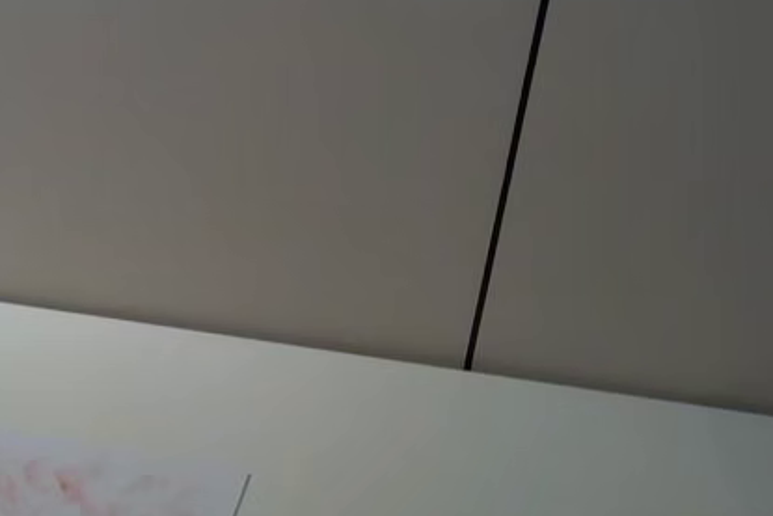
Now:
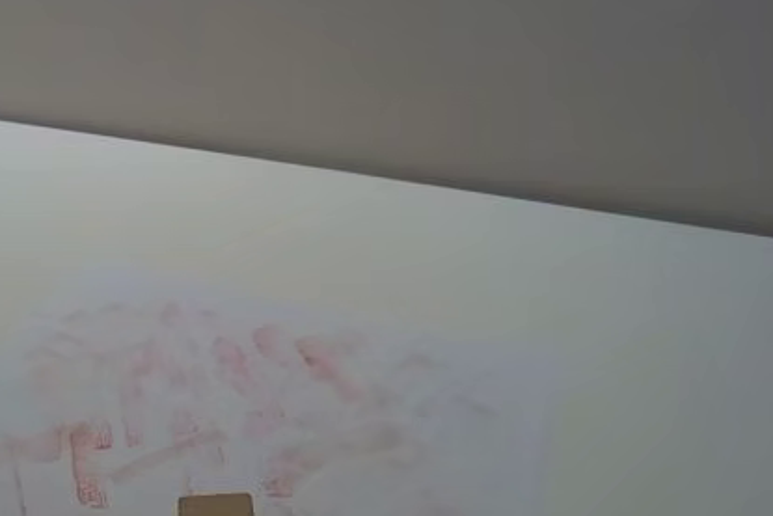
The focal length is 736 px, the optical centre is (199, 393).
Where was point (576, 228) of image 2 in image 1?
[283, 364]
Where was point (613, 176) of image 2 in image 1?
[310, 322]
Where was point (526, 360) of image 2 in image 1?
[225, 474]
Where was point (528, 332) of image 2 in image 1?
[231, 452]
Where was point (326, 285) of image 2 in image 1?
[87, 423]
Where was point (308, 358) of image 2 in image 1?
[63, 484]
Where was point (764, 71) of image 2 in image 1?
[387, 254]
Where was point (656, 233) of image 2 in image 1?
[339, 366]
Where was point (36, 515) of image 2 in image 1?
out of view
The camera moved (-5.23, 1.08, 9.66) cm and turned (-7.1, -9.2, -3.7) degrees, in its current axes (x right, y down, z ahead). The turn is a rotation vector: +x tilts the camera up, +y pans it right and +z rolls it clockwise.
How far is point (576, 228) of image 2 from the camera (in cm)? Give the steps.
Match in image 1: (283, 364)
Lens distortion: small
With the camera's turn undone = (283, 364) rotated by (7.1, 9.2, 3.7) degrees = (413, 279)
Parallax in x = 413 - 576 = -163 px
Pixels from centre = 413 - 199 = 214 px
Depth = (focal length * move right - pixels from centre * move ahead) / parallax = (736 * (-5.23) - 214 * 9.66) / (-163) = (-3849.28 - 2067.24) / (-163) = -5916.52 / (-163) = 36.3 cm
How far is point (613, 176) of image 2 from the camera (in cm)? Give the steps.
Match in image 1: (310, 322)
Lens distortion: small
With the camera's turn undone = (310, 322) rotated by (7.1, 9.2, 3.7) degrees = (446, 235)
Parallax in x = 446 - 613 = -167 px
Pixels from centre = 446 - 199 = 247 px
Depth = (focal length * move right - pixels from centre * move ahead) / parallax = (736 * (-5.23) - 247 * 9.66) / (-167) = (-3849.28 - 2386.02) / (-167) = -6235.3 / (-167) = 37.3 cm
